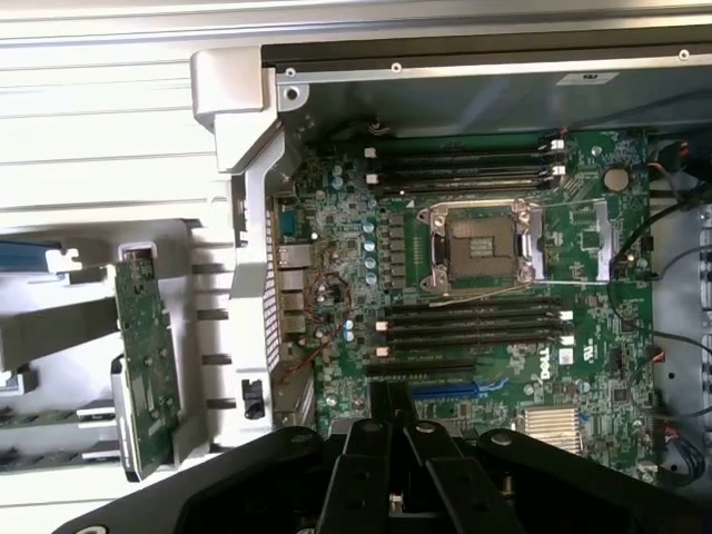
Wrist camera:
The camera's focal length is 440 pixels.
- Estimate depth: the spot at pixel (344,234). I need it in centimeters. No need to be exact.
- 36 cm
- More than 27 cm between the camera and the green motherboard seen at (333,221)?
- yes
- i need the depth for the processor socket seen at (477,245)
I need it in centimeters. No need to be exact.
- 36 cm
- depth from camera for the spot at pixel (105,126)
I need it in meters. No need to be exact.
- 0.38 m
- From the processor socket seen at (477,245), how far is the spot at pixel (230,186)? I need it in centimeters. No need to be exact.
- 21 cm
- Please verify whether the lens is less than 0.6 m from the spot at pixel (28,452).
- yes
